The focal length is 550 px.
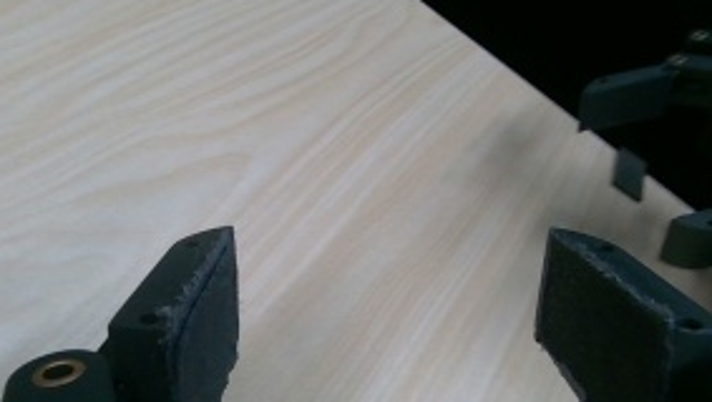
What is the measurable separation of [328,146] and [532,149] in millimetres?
133

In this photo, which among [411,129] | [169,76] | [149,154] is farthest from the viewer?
[411,129]

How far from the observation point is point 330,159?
0.246 m

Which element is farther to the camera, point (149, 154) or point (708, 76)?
point (708, 76)

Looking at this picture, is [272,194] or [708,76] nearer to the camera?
[272,194]

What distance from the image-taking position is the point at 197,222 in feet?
0.644

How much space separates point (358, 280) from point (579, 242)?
125 millimetres

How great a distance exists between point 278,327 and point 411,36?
8.91 inches

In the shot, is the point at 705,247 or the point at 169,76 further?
the point at 169,76

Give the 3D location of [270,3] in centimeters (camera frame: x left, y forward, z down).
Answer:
(4.7, 30.7, -10.9)

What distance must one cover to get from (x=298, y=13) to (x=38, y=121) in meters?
0.161

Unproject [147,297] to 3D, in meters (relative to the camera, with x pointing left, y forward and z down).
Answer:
(0.029, 0.074, 0.013)

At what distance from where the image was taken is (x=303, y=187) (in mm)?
228

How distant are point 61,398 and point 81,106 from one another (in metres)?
0.176

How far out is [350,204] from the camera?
23.3 centimetres

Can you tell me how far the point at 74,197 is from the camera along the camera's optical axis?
0.599ft

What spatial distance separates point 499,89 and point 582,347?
28.3cm

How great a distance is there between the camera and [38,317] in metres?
0.153

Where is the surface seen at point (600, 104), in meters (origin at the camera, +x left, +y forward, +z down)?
(-0.111, 0.254, -0.044)

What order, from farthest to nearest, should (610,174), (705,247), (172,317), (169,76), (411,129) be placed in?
(610,174), (411,129), (169,76), (705,247), (172,317)

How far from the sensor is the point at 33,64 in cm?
21.2

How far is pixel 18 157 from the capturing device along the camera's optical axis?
18.4 cm

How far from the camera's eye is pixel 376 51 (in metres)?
0.319
